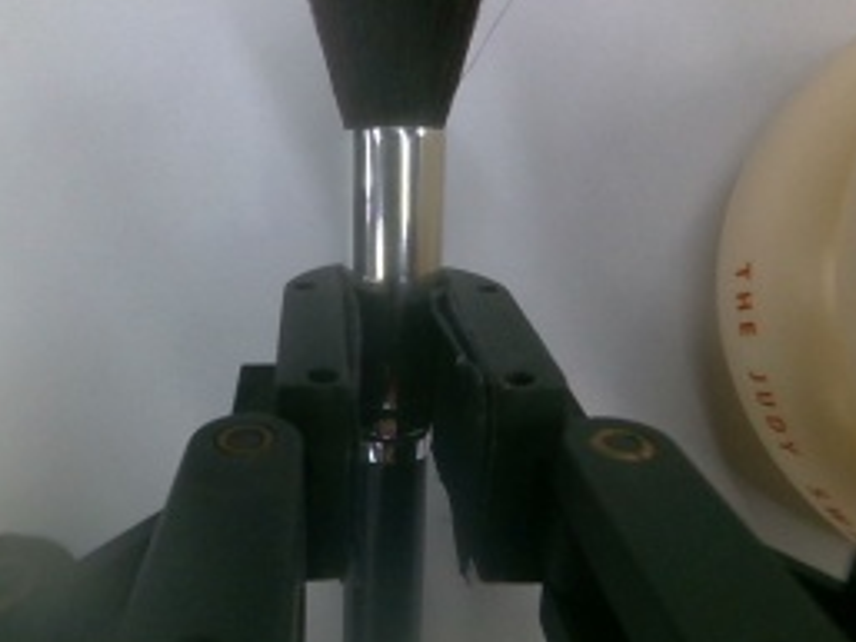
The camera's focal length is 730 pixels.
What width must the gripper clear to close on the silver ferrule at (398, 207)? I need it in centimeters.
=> The silver ferrule at (398, 207) measures 1.0 centimeters across.
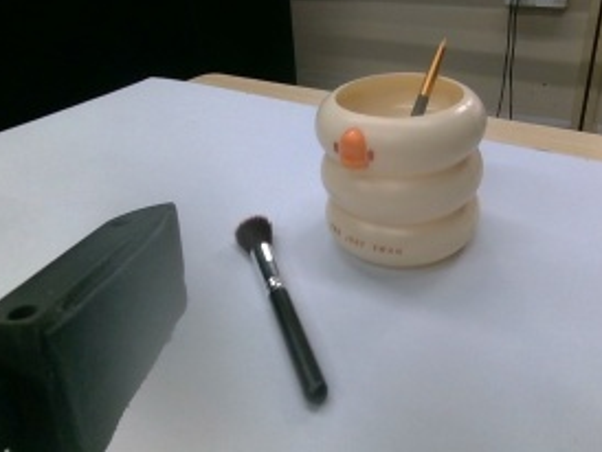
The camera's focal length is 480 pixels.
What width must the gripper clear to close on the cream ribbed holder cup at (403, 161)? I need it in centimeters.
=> The cream ribbed holder cup at (403, 161) measures 9.6 centimeters across.
